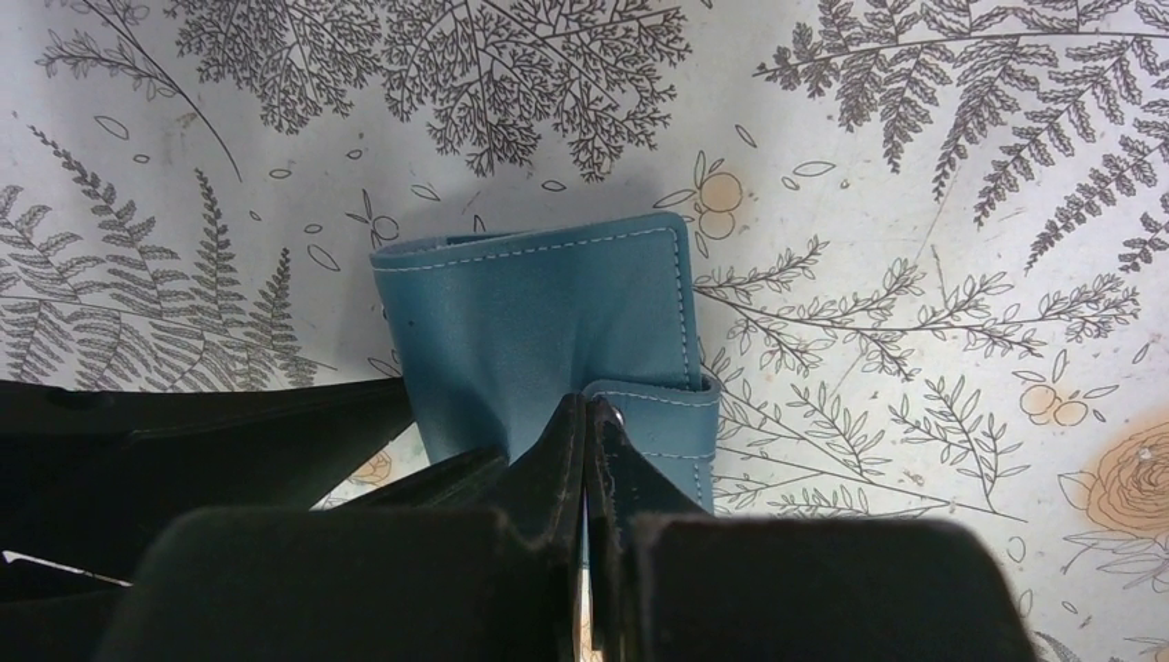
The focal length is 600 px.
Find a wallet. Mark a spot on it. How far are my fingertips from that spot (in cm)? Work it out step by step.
Where the fingertips would meet: at (586, 411), depth ≈ 14.9 cm
Wallet: at (538, 316), depth ≈ 14.3 cm
Forward = object depth − fingertip depth = 14.3 − 14.9 = -0.6 cm
Right of the fingertips ≈ -1.2 cm
Down from the fingertips ≈ -2.3 cm
Straight-line distance = √(forward² + right² + down²) = √((-0.6)² + (-1.2)² + (-2.3)²) = 2.7 cm
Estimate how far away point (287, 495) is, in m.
0.15
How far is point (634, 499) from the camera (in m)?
0.08
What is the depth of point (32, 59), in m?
0.14
